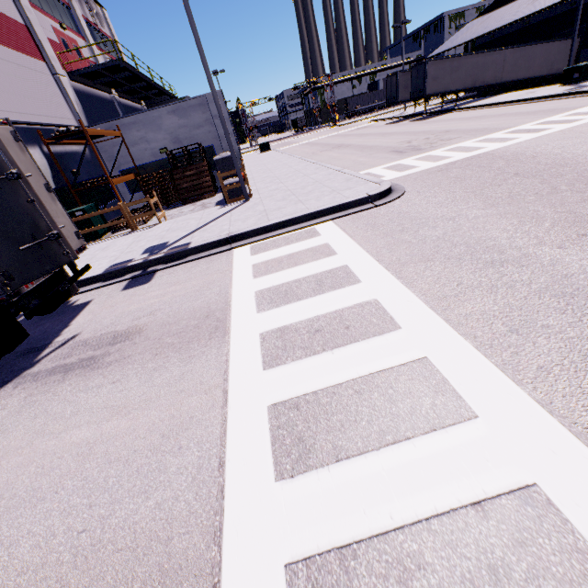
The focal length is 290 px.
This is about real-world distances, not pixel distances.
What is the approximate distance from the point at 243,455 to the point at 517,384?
2689 mm

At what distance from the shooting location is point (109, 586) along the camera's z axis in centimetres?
219

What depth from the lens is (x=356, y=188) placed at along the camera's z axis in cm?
973

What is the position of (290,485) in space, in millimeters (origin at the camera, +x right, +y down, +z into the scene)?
(-27, 1623, 2490)

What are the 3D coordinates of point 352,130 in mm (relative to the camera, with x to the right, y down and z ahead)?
(7423, -20749, 37406)

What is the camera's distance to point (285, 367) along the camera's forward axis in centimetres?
371

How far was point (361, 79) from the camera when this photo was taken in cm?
7988

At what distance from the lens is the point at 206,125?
17.8m

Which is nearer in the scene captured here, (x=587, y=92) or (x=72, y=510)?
(x=72, y=510)

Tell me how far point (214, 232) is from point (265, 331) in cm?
572

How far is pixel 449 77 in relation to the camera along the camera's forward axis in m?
27.2

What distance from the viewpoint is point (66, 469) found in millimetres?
3180

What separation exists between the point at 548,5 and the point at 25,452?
40.8 metres

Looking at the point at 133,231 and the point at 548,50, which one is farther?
the point at 548,50

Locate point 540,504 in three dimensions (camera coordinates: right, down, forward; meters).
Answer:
(1.68, 1.43, 2.00)

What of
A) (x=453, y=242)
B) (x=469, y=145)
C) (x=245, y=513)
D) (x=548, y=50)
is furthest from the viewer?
(x=548, y=50)

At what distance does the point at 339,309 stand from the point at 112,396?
3439 mm

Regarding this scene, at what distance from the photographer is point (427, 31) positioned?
7538cm

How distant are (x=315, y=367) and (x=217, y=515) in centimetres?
174

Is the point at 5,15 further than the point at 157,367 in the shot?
Yes

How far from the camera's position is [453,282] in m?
4.41

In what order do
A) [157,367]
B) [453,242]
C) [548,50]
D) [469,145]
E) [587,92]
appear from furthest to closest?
1. [548,50]
2. [587,92]
3. [469,145]
4. [453,242]
5. [157,367]

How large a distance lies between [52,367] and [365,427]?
5.39 metres
